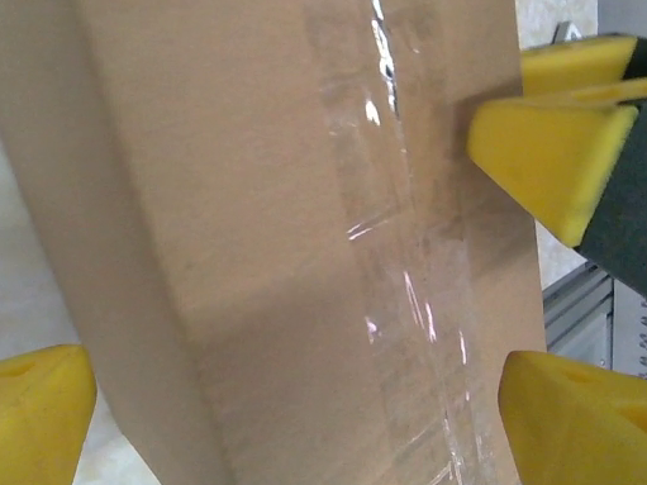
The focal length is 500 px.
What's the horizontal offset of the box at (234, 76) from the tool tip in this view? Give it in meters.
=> left: 0.012 meters
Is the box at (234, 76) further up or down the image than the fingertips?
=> up
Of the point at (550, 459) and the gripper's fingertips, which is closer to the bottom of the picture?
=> the point at (550, 459)
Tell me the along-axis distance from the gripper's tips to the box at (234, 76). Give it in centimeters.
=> 2.7 centimeters
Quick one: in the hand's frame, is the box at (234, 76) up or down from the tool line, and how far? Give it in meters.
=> up: 0.050 meters
